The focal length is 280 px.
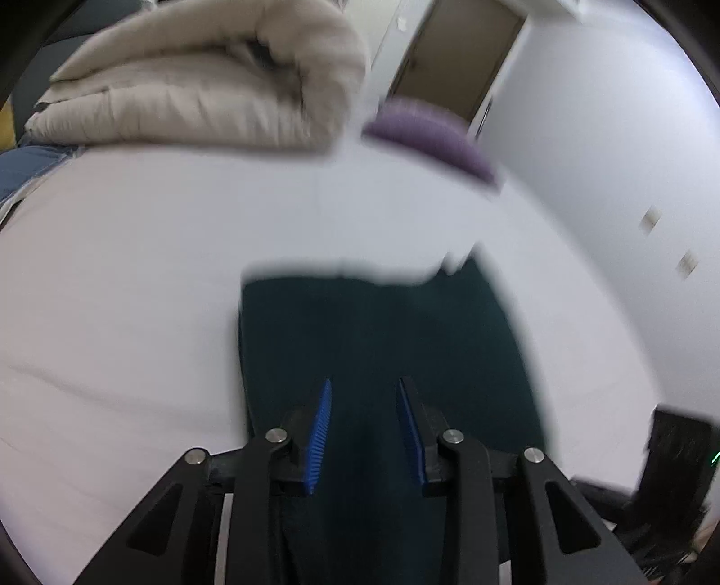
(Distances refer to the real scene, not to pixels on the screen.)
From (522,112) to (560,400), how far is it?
8.456ft

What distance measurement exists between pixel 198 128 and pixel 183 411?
1.481ft

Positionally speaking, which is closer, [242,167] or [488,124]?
[242,167]

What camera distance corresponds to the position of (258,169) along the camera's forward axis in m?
0.358

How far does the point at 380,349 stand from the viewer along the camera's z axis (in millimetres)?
205

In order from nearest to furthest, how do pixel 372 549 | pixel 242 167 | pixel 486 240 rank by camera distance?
pixel 372 549 < pixel 242 167 < pixel 486 240

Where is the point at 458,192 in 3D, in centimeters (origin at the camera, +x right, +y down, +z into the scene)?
(22.6, -27.1, 56.7)

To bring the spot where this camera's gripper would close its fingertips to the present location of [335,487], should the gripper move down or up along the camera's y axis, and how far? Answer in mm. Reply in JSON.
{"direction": "down", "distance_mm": 69}

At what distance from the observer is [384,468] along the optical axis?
15.3cm

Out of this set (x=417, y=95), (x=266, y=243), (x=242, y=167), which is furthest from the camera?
(x=417, y=95)

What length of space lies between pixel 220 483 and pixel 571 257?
2.910 feet

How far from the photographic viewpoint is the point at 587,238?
1218 mm

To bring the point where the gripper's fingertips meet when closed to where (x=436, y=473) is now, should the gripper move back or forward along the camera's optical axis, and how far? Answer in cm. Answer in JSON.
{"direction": "back", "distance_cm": 6.3}

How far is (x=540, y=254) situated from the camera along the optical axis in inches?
20.27

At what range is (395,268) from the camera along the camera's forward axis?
30.3 centimetres

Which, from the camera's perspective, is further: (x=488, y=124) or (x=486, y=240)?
(x=488, y=124)

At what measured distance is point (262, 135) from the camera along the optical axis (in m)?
0.370

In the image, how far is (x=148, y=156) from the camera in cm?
31.0

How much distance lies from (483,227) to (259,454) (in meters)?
0.533

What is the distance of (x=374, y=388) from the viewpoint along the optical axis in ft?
0.607

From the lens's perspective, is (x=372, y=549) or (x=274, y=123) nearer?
(x=372, y=549)

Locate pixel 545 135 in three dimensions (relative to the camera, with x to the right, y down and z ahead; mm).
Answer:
(1429, -1354, 1450)

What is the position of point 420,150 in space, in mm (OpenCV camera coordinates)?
(163, -431, 641)

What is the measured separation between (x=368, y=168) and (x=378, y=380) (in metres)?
0.436

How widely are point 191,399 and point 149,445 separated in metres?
0.045

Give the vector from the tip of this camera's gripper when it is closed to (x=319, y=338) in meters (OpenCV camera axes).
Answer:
(-0.028, -0.016, 0.062)

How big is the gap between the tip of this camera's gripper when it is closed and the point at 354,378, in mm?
55
